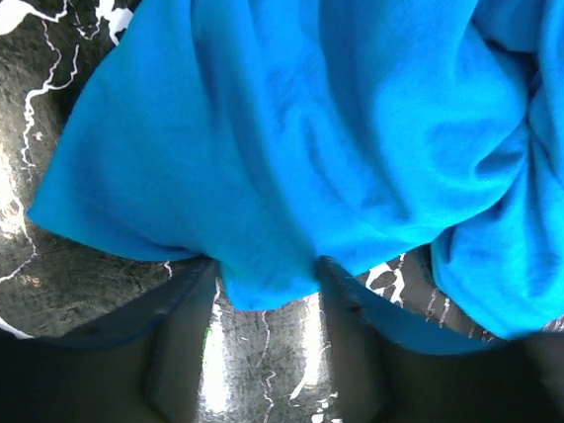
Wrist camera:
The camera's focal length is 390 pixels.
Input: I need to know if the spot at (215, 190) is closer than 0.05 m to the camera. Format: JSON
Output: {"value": false}
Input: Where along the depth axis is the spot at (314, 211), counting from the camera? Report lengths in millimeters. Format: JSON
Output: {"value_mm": 149}
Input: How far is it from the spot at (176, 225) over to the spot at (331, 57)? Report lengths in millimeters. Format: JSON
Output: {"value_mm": 75}
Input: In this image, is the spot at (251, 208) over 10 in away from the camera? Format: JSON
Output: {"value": false}
